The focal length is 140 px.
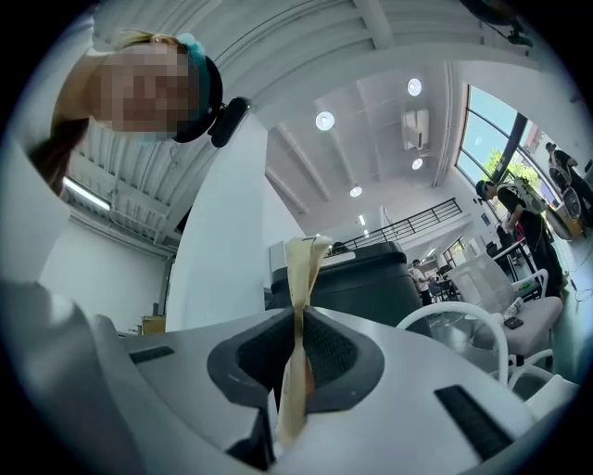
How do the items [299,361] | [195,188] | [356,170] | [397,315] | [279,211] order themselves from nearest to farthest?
[299,361], [397,315], [195,188], [279,211], [356,170]

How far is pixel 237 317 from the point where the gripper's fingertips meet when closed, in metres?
0.31

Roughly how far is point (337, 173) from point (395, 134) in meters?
2.51

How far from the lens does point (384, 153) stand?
417.3 centimetres

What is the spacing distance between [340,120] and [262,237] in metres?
4.68

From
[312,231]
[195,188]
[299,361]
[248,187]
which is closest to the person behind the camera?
[299,361]

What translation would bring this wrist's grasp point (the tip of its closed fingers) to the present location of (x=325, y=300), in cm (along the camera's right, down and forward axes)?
(8.8, 13.8, 30.2)

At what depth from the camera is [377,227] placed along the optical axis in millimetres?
5323

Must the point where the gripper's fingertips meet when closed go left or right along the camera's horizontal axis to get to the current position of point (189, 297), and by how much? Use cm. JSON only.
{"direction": "left", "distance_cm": 22.7}

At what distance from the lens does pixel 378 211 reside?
5.30 meters

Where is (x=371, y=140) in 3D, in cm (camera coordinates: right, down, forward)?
(241.2, -330.3, 383.3)

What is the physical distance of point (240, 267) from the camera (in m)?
0.40

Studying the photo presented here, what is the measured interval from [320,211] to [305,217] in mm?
768

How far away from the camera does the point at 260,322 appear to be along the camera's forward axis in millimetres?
80

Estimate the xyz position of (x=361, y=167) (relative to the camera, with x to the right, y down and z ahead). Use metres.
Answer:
(2.388, -2.725, 4.754)

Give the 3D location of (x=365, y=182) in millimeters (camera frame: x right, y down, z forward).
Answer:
(2776, -2365, 5319)

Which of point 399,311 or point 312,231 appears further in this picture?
point 312,231

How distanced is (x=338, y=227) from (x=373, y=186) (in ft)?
7.74

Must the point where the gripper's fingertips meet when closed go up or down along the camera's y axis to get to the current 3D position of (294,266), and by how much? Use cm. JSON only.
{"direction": "up", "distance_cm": 2.8}

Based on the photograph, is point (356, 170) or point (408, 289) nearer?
point (408, 289)

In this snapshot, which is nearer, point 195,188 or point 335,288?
point 335,288

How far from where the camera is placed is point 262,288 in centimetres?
44.7

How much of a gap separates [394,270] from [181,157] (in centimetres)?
234.5

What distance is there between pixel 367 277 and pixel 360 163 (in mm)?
5541

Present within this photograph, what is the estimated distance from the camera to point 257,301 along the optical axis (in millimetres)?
404

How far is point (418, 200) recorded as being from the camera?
4508 millimetres

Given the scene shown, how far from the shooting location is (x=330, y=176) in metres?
5.06
